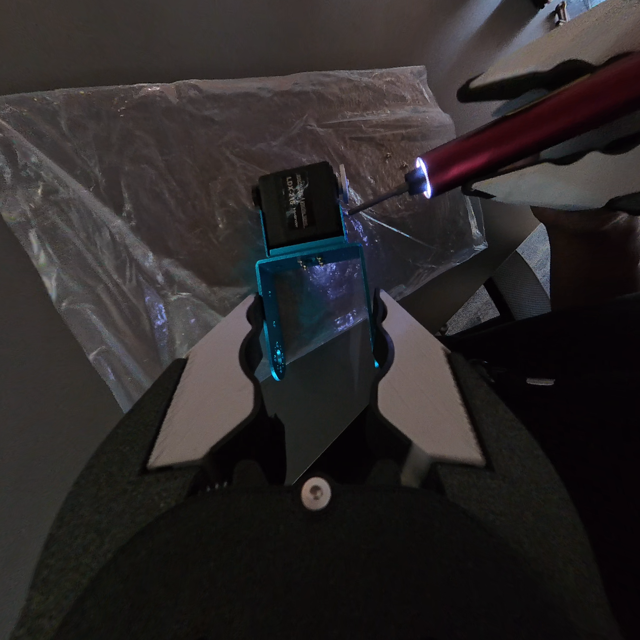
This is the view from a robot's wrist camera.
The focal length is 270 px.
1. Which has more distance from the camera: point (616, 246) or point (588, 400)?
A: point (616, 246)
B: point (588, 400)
A
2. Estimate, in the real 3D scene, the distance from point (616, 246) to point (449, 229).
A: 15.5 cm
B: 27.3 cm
A
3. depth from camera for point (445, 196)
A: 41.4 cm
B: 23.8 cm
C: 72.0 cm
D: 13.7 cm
B
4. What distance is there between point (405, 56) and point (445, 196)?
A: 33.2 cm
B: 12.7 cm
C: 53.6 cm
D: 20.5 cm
B
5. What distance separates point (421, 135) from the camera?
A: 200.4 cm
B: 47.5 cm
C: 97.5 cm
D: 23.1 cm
D
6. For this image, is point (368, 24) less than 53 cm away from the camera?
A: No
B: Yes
B
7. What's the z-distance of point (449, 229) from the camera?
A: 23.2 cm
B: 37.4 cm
A
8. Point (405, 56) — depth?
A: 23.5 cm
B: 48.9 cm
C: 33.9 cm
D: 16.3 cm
A
